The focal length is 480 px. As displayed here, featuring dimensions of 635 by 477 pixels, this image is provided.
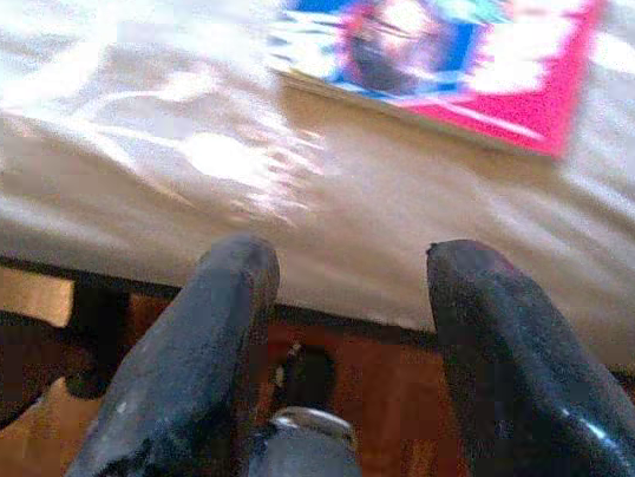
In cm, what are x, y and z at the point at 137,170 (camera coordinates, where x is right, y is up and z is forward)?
(-8.2, 3.1, 21.5)

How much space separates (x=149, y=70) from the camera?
20.5 cm

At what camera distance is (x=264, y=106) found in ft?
0.679

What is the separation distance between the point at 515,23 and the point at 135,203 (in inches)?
7.37

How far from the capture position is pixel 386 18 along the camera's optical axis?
0.198 m

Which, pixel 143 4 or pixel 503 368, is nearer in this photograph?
pixel 503 368

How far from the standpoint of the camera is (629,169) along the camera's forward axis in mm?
206

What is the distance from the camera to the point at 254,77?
8.07 inches

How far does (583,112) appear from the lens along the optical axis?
0.205 m

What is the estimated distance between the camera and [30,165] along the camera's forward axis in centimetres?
21.6

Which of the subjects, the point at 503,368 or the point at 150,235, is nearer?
the point at 503,368

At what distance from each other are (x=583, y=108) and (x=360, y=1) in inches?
4.30

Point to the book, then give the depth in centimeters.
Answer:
(455, 31), 19.7 centimeters

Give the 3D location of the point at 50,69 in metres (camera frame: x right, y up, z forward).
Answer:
(-0.119, 0.075, 0.208)

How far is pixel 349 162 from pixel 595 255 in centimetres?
11.9

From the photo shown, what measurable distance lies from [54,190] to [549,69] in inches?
8.98

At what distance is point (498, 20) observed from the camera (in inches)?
7.73
